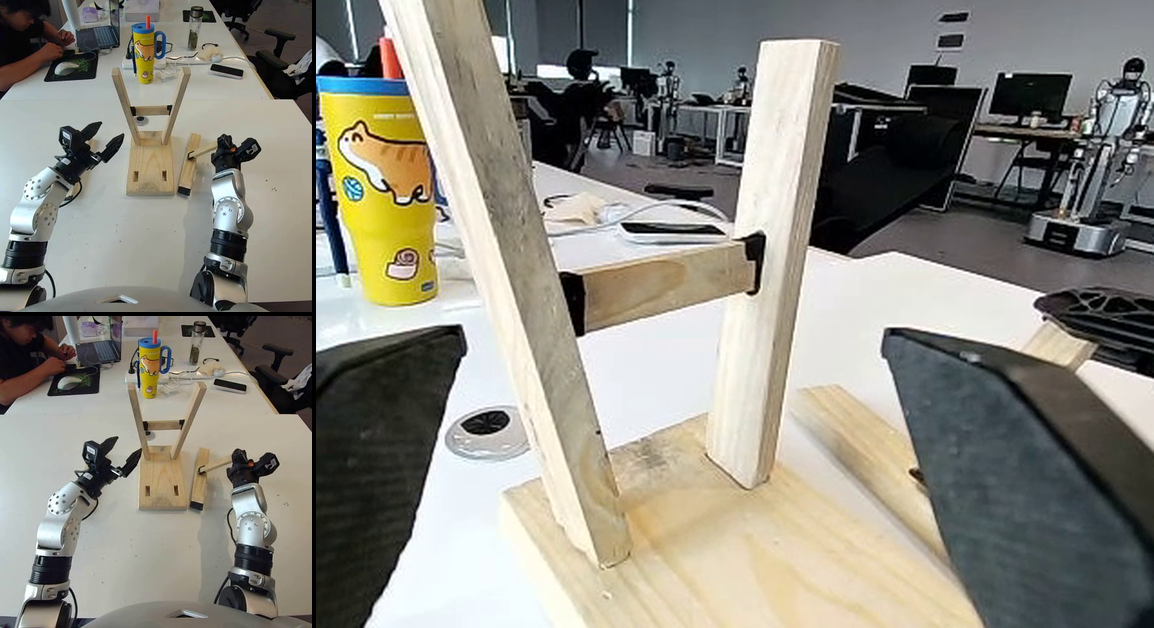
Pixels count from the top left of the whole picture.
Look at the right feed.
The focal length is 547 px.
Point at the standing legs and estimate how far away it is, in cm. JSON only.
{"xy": [772, 268], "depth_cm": 26.3}
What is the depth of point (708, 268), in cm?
24.6
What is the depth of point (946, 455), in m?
0.076
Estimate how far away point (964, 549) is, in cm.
7.2
